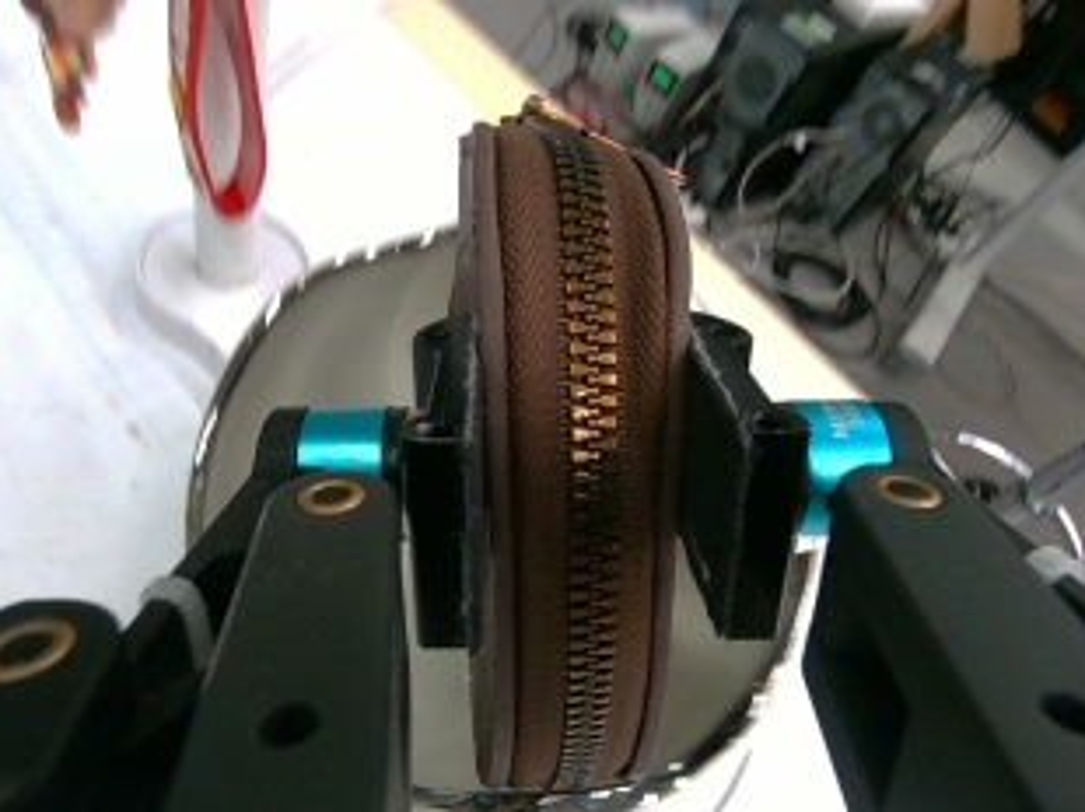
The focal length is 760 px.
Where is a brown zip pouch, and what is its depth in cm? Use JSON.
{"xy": [572, 236], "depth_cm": 9.8}
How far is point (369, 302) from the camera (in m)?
0.174
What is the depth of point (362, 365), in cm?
17.6
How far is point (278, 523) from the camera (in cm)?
7.1
